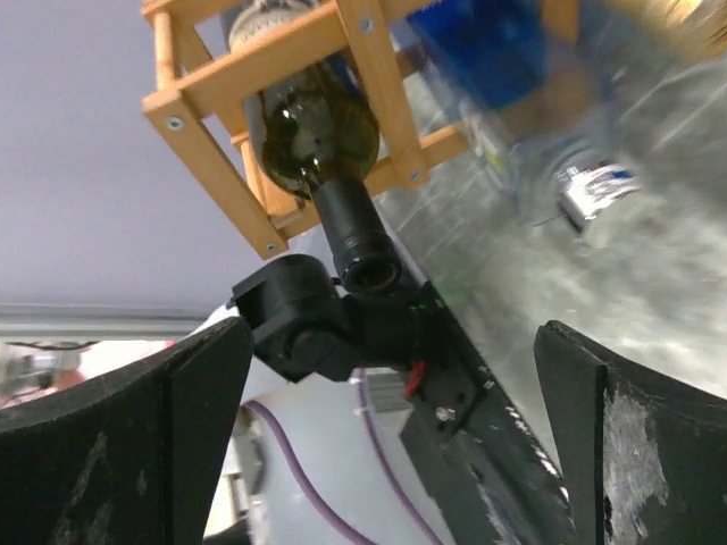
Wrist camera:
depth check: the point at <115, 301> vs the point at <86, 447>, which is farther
The point at <115, 301>
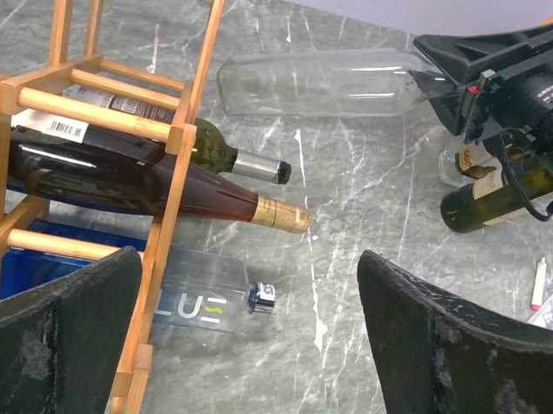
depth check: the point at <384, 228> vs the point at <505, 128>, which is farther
The point at <384, 228>
